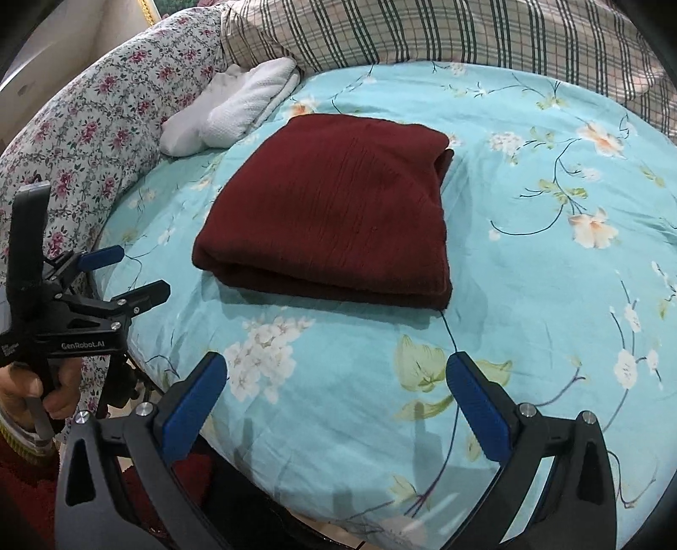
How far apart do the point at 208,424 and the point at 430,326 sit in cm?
18.9

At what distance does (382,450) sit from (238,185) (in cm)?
25.2

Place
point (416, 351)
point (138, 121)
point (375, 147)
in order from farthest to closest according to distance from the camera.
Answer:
point (138, 121) → point (375, 147) → point (416, 351)

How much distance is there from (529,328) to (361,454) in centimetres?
14.1

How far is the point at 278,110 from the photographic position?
1.640 ft

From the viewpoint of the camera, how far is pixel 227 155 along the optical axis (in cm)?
42.1

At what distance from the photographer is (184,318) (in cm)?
23.4

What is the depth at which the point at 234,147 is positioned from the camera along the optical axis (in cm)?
43.3

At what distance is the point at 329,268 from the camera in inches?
6.93

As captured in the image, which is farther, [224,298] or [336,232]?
[224,298]

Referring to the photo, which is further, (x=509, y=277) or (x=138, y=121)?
(x=138, y=121)

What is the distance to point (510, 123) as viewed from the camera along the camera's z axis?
0.281 metres

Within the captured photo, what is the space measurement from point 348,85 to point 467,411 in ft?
1.955

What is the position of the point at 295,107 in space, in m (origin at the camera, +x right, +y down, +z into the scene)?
(-0.086, -0.370, 0.467)

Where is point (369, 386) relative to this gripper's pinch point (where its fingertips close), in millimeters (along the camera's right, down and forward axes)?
(21, 33, 29)

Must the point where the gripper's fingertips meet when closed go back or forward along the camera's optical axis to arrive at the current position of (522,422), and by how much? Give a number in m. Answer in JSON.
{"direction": "back", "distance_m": 0.071}

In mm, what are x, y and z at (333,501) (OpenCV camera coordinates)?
(-1, 141, 120)

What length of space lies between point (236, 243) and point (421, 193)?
0.479 feet

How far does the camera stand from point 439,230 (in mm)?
154

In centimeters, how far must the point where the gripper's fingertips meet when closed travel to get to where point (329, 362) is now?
4.9

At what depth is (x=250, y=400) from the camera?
0.563 feet

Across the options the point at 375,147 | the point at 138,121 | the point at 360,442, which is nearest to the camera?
the point at 360,442

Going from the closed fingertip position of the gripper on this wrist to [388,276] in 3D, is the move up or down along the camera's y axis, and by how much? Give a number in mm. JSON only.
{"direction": "up", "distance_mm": 38}

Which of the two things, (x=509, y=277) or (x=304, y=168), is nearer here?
(x=509, y=277)

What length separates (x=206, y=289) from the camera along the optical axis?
0.247 metres

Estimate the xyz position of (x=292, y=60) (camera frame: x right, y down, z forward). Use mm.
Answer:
(-114, -574, 495)

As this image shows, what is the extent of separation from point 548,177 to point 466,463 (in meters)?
0.311
